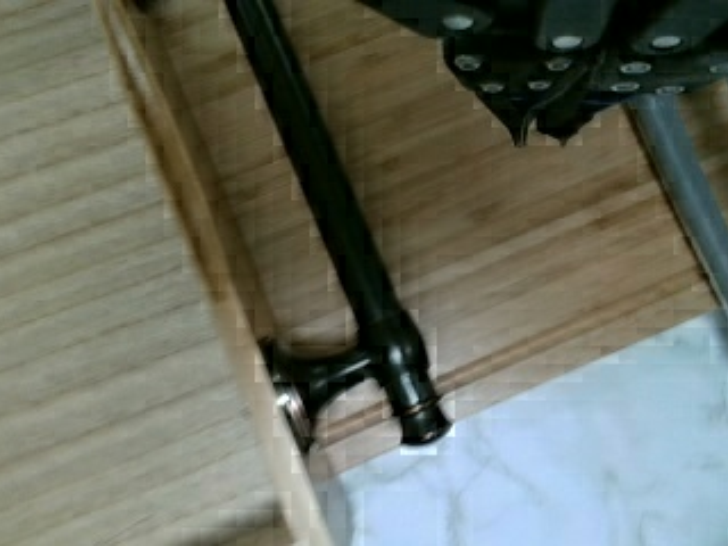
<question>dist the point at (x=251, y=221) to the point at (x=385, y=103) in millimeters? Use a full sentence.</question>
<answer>The Euclidean distance from the point at (x=251, y=221) to the point at (x=385, y=103) measures 97 mm.</answer>
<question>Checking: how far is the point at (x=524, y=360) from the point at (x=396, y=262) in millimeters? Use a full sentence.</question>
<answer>A straight line from the point at (x=524, y=360) to the point at (x=396, y=262) would be 84 mm long.</answer>
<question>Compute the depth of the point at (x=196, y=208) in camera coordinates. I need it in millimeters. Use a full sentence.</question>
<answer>The point at (x=196, y=208) appears at a camera distance of 297 mm.</answer>
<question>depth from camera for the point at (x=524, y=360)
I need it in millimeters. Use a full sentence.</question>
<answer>The point at (x=524, y=360) lies at roughly 361 mm from the camera.</answer>
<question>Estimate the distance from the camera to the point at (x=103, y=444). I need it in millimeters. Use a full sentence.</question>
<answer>From the viewpoint of this photo, the point at (x=103, y=444) is 358 mm away.</answer>
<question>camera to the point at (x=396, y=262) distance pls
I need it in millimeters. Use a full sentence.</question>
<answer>The z-distance from the camera to the point at (x=396, y=262) is 370 mm.</answer>
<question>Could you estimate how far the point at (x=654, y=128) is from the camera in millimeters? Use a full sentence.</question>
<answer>The depth of the point at (x=654, y=128) is 357 mm.</answer>
